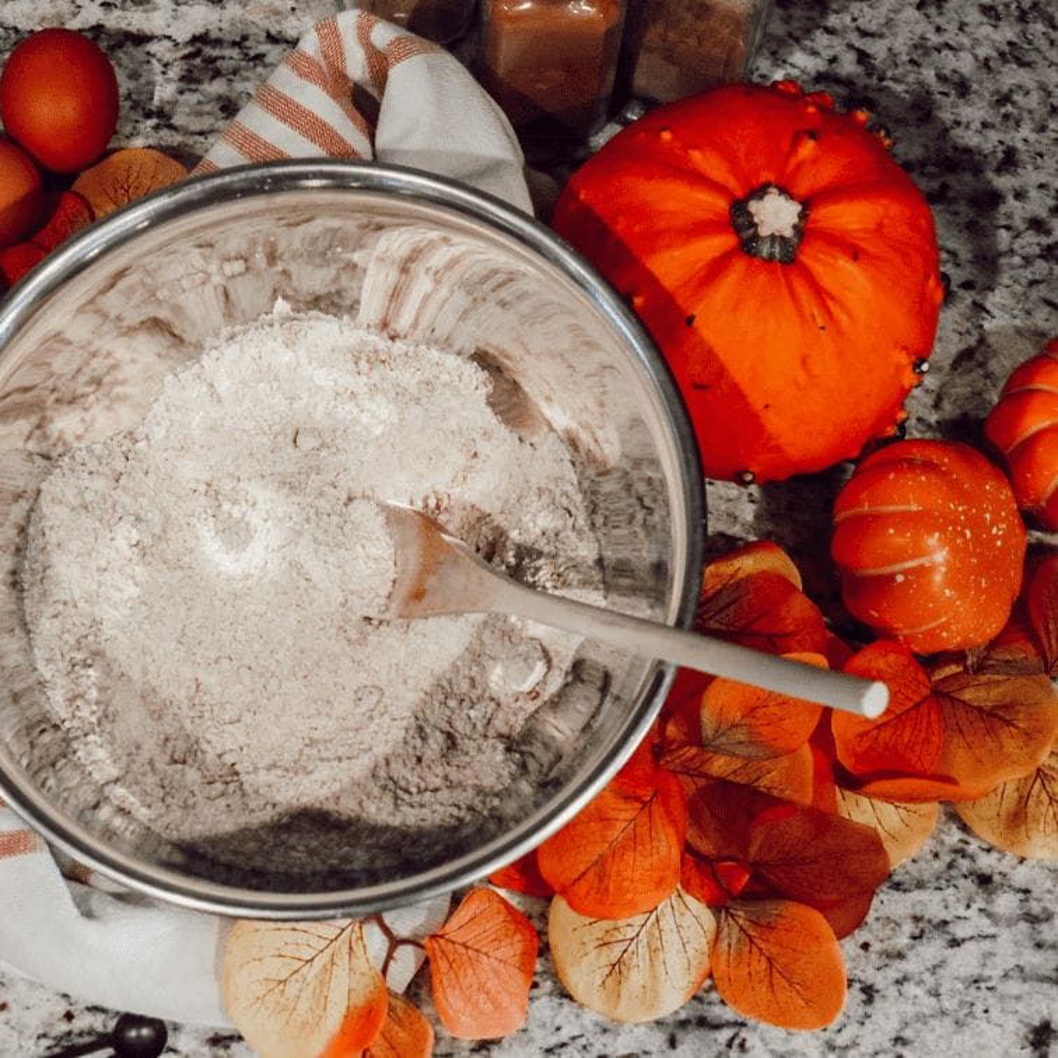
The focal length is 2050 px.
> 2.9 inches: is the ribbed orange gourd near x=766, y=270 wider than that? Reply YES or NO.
YES
